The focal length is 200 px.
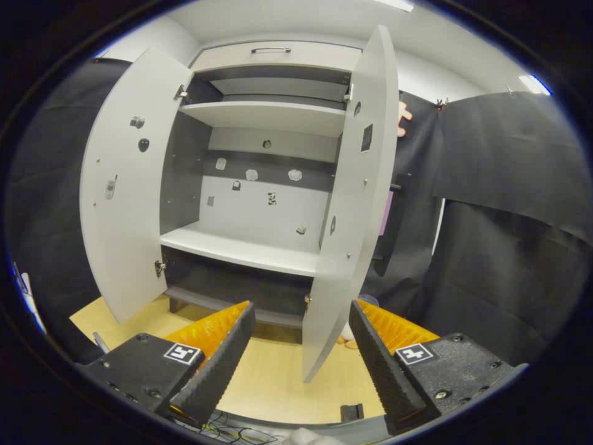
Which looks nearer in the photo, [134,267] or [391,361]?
[391,361]

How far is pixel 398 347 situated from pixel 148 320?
838mm

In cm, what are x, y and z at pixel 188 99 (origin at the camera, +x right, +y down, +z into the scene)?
(-32.5, -42.3, 41.6)

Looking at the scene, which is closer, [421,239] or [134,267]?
[134,267]

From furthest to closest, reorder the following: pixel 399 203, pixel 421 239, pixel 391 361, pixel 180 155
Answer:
pixel 421 239, pixel 180 155, pixel 399 203, pixel 391 361

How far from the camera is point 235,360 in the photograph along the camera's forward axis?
85 mm

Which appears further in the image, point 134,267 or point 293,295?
point 293,295

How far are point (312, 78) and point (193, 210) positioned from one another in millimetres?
674

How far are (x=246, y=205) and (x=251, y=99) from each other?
0.497 meters

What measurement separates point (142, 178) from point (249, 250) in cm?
37.9

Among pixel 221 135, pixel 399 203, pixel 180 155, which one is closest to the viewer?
pixel 399 203

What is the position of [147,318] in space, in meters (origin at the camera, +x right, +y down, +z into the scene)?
(-0.582, 0.417, 0.515)

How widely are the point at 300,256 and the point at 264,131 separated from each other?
1.746ft

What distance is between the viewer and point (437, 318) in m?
0.692

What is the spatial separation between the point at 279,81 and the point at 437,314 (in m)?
1.317

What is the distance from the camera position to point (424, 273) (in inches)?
39.78

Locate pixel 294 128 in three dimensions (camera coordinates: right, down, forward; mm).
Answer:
(-8, -363, 603)

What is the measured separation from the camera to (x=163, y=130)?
1.235ft

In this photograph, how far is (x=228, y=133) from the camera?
674 mm

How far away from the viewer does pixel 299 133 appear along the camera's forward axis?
669mm

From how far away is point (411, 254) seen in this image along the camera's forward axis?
101.4 centimetres

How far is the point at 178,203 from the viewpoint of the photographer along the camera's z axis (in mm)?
567

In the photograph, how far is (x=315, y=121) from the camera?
50.5 cm
